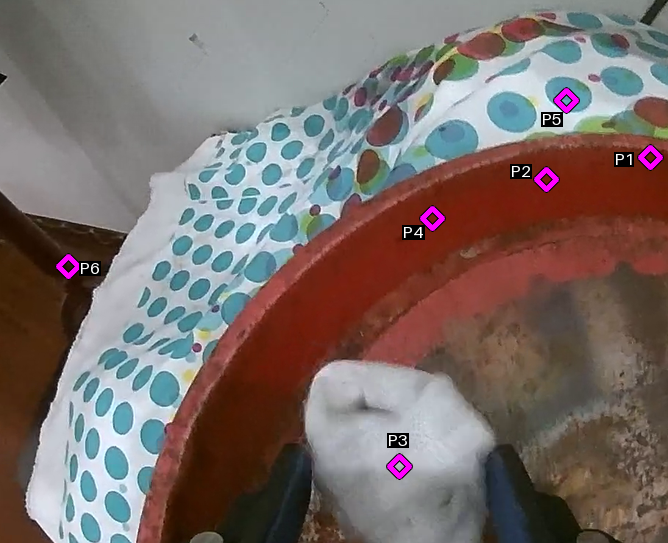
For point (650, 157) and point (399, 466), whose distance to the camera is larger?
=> Given point (650, 157) and point (399, 466), the farther one from the lens is point (650, 157).
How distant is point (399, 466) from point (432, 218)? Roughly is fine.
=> Taking depth into account, point (432, 218) and point (399, 466) are 0.09 m apart.
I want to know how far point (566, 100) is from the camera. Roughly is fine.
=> The depth at point (566, 100) is 0.20 m.
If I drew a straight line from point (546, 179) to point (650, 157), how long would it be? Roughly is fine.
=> Measured in 3D, the distance from point (546, 179) to point (650, 157) is 0.05 m.
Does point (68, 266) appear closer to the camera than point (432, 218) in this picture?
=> no
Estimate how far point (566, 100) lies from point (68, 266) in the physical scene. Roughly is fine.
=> distance from point (68, 266) to point (566, 100) is roughly 0.94 m
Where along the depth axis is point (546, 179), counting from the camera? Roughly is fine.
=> Point (546, 179) appears at a camera distance of 0.16 m.
